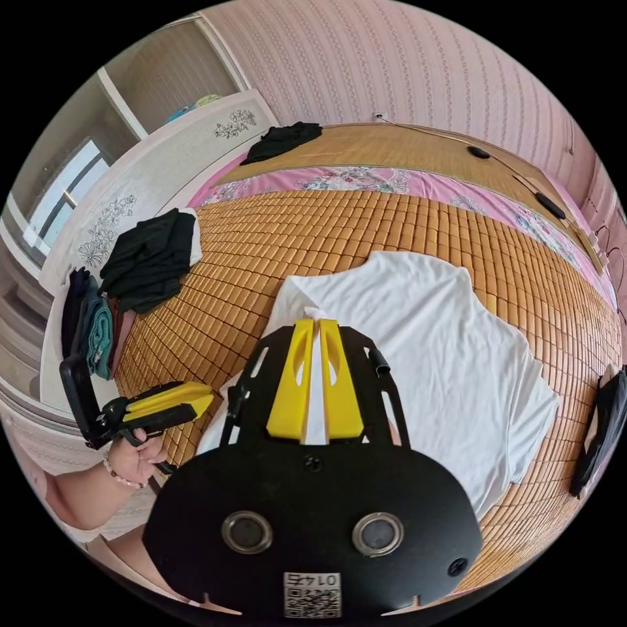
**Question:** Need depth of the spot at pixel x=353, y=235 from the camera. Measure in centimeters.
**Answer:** ~33.5 cm

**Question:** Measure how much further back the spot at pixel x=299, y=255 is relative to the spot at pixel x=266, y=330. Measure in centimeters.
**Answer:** ~5.5 cm

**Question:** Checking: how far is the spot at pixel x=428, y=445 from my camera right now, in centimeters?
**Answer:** ~16.9 cm

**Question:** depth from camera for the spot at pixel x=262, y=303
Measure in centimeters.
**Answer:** ~32.4 cm

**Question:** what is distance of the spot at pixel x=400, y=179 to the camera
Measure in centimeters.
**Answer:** ~39.1 cm

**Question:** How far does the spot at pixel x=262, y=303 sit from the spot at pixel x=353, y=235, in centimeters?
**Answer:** ~22.1 cm

